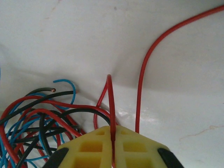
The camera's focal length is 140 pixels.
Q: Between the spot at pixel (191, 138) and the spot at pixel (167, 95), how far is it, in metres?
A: Approximately 0.049 m
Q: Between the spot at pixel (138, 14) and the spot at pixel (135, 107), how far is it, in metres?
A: Approximately 0.076 m
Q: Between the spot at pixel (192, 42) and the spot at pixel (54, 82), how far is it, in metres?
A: Approximately 0.121 m
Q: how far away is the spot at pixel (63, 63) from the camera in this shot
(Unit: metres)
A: Approximately 0.122 m
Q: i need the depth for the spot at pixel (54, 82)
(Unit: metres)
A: Approximately 0.131 m
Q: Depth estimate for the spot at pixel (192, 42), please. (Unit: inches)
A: Approximately 3.8 in
